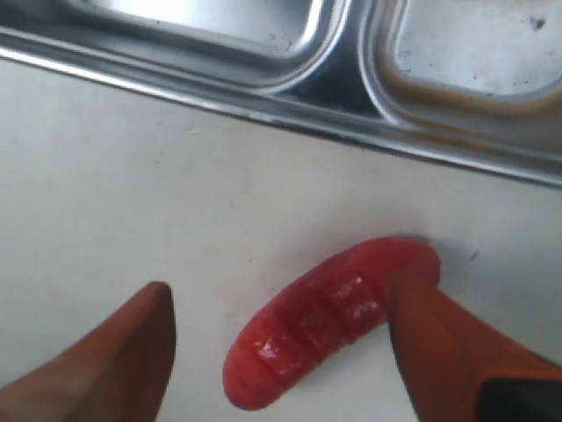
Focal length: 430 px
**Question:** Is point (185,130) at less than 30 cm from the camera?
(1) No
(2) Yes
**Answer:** 2

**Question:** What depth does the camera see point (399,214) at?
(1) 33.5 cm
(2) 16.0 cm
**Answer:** 2

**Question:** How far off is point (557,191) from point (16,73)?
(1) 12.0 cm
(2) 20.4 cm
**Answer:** 2

